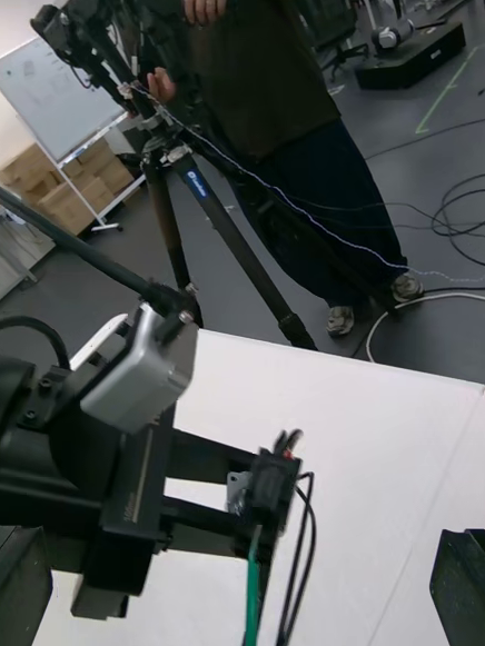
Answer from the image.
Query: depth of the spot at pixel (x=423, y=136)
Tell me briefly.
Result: Roughly 2.66 metres.
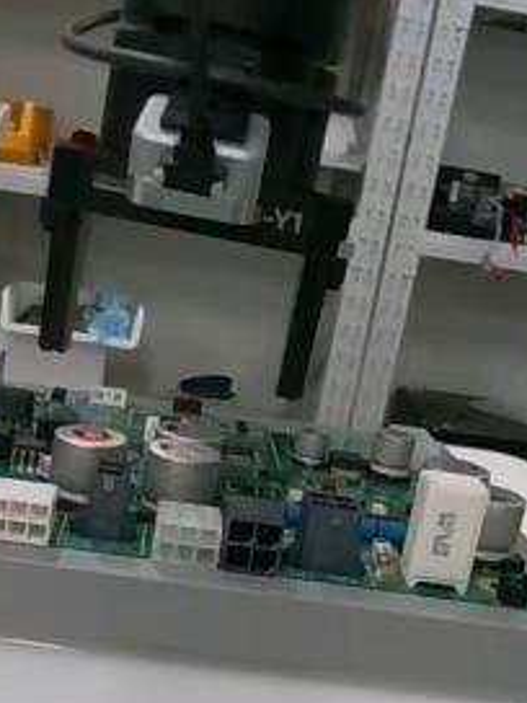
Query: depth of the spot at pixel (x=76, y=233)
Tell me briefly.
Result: Roughly 0.40 metres.
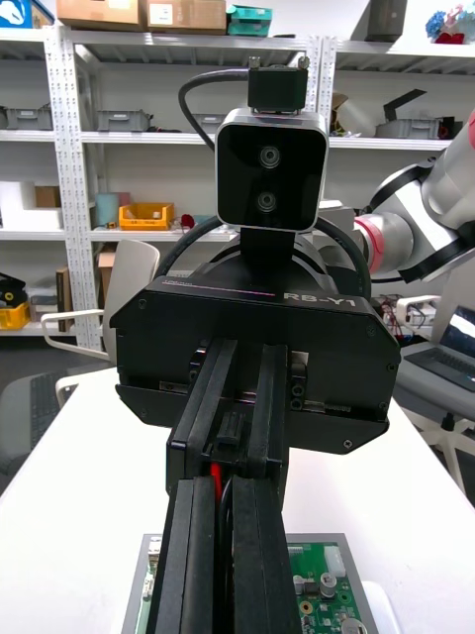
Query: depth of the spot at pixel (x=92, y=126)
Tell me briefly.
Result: Roughly 2.58 metres.
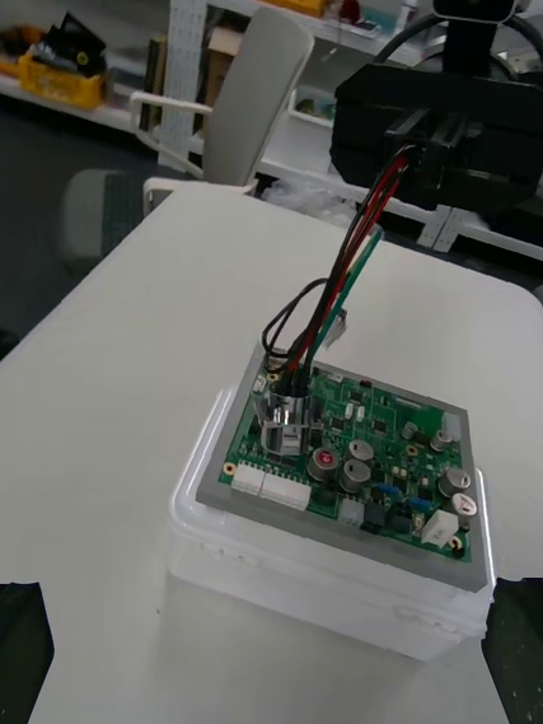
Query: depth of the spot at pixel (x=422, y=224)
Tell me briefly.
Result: Roughly 2.89 metres.
